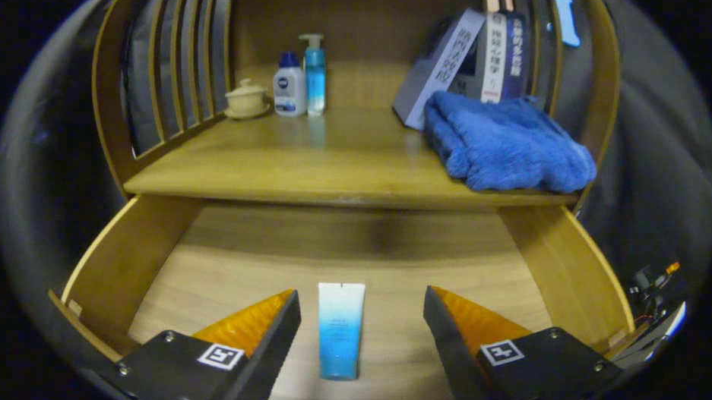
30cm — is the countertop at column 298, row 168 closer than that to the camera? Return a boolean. true
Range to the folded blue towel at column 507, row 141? About 18.0cm from the camera.
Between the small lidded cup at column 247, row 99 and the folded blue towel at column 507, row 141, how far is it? About 39.7cm, straight-line.
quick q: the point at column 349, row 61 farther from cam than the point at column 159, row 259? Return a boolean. true
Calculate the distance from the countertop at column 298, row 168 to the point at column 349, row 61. Around 33.1cm.
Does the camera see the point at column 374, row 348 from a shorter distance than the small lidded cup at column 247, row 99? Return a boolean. true
